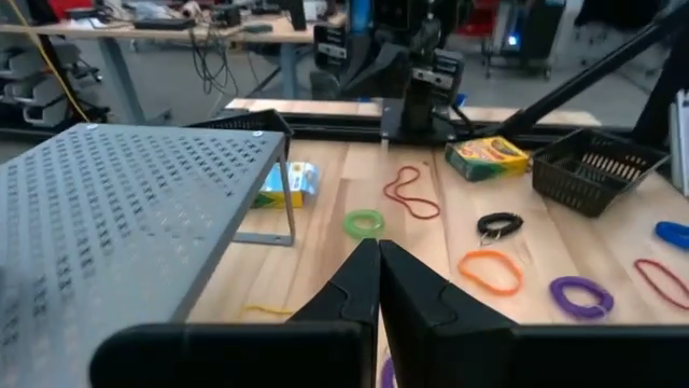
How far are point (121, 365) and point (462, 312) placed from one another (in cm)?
5.2

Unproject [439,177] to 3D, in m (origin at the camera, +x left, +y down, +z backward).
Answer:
(-0.136, -0.029, -0.513)

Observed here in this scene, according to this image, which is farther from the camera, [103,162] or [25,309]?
[103,162]

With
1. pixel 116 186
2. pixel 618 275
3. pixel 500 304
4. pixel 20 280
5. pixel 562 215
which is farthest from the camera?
pixel 562 215

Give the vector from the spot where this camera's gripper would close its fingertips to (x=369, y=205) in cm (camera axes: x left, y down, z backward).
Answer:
(-2.0, -0.8, -35.3)

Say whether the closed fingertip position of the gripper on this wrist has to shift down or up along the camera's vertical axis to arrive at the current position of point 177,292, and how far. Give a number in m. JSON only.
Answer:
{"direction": "down", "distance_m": 0.030}

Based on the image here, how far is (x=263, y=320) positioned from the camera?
0.322 meters

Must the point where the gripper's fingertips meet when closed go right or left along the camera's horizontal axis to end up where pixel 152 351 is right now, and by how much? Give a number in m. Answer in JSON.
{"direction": "left", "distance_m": 0.030}

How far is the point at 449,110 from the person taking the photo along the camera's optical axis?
649mm

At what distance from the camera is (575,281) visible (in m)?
0.347

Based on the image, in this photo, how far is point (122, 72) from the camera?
2.292 metres

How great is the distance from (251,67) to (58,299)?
298.7 centimetres

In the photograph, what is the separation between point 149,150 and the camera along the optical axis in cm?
30.6

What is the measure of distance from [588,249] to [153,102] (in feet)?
9.721

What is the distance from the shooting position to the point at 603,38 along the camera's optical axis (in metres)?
3.418

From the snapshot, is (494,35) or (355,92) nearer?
(355,92)

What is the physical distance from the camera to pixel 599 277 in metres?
0.358

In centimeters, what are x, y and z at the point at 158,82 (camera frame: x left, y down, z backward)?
(164.1, -99.8, -301.2)

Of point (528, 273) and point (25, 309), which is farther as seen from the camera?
point (528, 273)

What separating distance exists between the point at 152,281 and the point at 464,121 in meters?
0.544

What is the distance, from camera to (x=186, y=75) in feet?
10.319

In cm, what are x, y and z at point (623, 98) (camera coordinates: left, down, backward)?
(-220.1, -78.4, -274.6)

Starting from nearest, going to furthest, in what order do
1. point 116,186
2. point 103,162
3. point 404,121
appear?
point 116,186
point 103,162
point 404,121

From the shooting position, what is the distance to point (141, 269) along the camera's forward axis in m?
0.192

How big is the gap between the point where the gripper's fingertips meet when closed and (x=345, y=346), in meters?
0.076

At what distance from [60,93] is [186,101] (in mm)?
782

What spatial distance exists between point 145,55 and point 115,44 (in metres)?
1.659
